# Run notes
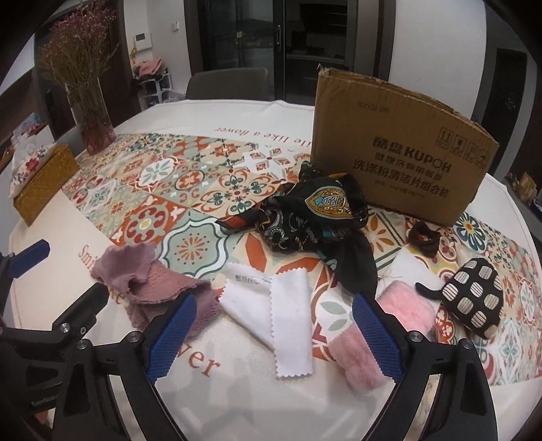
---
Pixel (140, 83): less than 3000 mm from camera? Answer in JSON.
{"result": true}
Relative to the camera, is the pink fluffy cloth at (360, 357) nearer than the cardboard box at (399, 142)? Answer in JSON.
{"result": true}
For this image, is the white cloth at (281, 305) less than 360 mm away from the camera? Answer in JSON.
{"result": true}
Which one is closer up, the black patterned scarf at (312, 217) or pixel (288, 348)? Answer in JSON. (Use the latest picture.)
{"result": "pixel (288, 348)"}
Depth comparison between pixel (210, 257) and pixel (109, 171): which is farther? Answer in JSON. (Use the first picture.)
{"result": "pixel (109, 171)"}
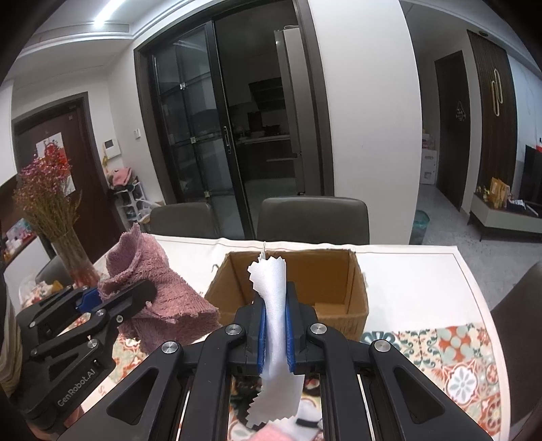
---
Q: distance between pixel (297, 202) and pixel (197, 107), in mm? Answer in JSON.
{"result_mm": 1338}
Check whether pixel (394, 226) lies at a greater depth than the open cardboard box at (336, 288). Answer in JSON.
{"result": true}
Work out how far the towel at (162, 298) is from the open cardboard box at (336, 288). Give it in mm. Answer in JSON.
{"result_mm": 342}
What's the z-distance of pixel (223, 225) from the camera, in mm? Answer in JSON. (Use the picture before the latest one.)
{"result_mm": 219}
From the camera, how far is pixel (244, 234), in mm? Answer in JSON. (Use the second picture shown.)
{"result_mm": 1889}
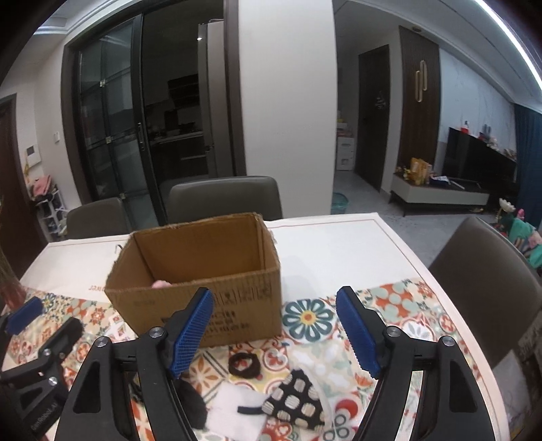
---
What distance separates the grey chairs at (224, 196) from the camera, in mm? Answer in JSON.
{"result_mm": 630}
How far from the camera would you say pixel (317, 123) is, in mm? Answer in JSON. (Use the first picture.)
{"result_mm": 199}
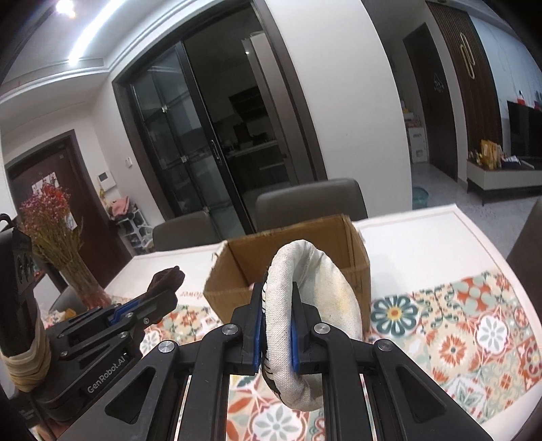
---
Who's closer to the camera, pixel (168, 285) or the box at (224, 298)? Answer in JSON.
{"result": "pixel (168, 285)"}
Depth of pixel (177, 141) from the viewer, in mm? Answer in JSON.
{"result_mm": 1526}
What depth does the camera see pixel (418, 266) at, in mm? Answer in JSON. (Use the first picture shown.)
{"result_mm": 189}
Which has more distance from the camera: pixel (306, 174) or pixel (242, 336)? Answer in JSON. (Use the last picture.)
{"result": "pixel (306, 174)"}
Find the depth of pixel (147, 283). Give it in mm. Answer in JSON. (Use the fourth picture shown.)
{"result_mm": 665}
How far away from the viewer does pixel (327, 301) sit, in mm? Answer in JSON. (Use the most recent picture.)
{"result_mm": 133}
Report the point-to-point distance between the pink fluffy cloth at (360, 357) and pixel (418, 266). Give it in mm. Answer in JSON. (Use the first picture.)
{"result_mm": 134}
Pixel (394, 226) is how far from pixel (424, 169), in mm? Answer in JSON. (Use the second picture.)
{"result_mm": 2248}
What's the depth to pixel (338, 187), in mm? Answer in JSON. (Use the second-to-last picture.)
{"result_mm": 2748}
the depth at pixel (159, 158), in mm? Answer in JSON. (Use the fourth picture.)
{"result_mm": 1664}
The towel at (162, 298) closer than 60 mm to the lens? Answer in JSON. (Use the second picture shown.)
{"result": false}
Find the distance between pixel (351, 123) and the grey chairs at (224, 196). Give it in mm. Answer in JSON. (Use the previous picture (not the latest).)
{"result_mm": 3389}
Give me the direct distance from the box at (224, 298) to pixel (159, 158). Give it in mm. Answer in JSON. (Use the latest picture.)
{"result_mm": 1895}
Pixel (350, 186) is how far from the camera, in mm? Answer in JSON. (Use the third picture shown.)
{"result_mm": 2811}
